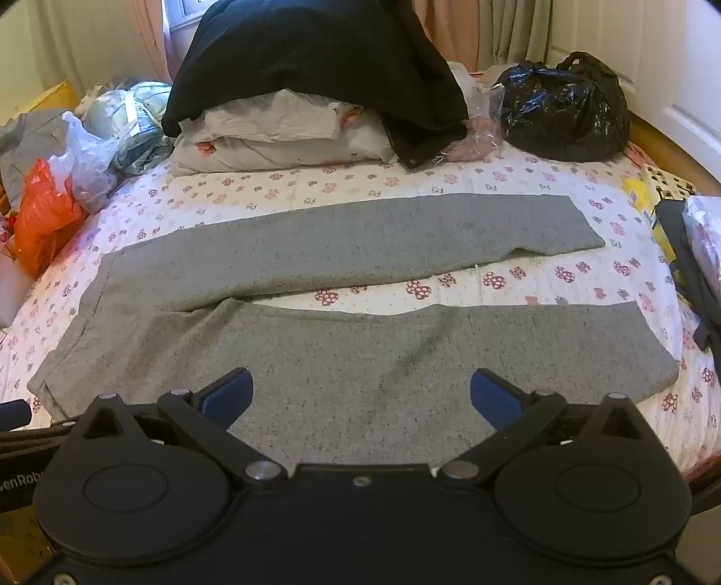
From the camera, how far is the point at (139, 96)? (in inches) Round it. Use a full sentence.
The distance between the camera and the point at (139, 96) comes out to 30 in.
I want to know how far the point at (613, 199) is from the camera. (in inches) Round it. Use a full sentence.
The point at (613, 199) lies at roughly 20 in from the camera.
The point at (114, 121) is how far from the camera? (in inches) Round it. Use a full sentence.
From the lens, the point at (114, 121) is about 28 in away.
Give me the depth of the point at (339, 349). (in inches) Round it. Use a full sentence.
The distance between the lens and the point at (339, 349) is 14 in.
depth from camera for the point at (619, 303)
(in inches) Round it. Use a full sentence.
From where the picture was taken, the point at (619, 303) is about 14 in away.
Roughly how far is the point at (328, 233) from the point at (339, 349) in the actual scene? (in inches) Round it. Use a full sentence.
The distance from the point at (328, 233) to the point at (339, 349) is 8 in.
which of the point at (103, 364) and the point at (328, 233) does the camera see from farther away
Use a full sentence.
Of the point at (103, 364) and the point at (328, 233), the more distant from the viewpoint is the point at (328, 233).
